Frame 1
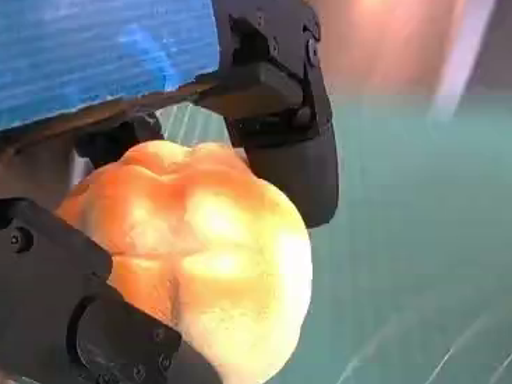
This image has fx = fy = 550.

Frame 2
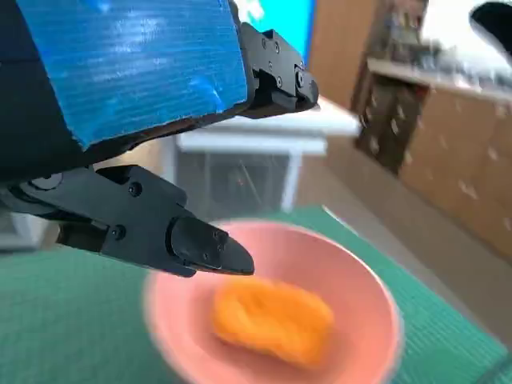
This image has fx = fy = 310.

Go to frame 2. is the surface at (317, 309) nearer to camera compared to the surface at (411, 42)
Yes.
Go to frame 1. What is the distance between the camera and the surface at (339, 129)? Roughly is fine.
Maybe 37 cm.
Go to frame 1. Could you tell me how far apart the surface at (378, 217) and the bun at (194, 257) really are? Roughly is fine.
They're about 20 cm apart.
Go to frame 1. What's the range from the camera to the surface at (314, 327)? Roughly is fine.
Somewhere near 25 cm.
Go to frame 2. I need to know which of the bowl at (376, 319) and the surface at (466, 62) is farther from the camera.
I think the surface at (466, 62).
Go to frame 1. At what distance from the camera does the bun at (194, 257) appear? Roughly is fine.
12 cm.
